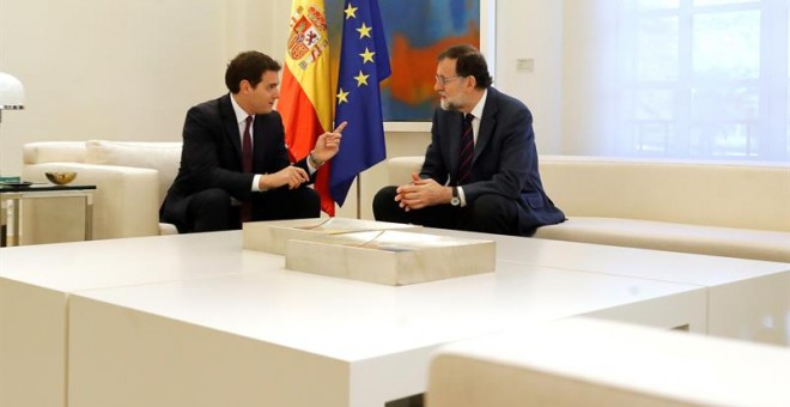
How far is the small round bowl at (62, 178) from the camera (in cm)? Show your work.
Edges: (45, 175), (76, 175)
Actual size ≈ 13.3 cm
Size in the image = 76 − 45 = 31 px
Focal length ≈ 1010 px
Depth = focal length × actual size / size in the image = 1010 × 13.3 / 31 = 433.3 cm
